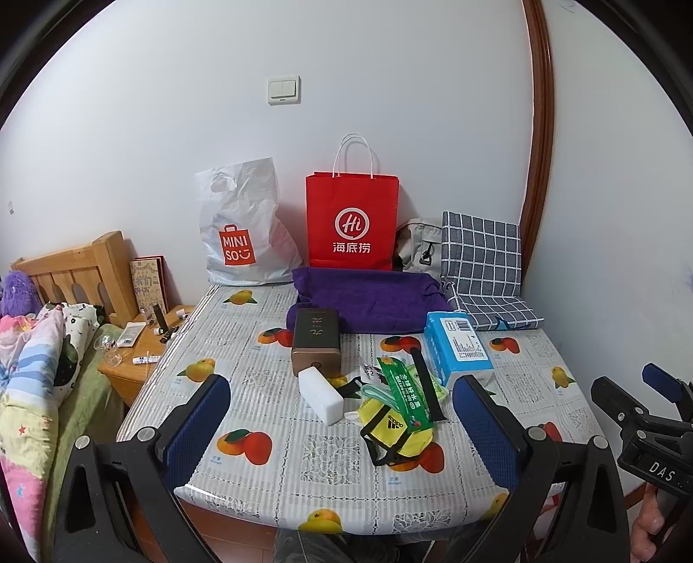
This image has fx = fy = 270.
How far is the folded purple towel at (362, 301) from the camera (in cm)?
61.6
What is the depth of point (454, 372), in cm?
39.1
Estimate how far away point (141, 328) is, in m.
0.76
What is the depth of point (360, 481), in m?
0.29
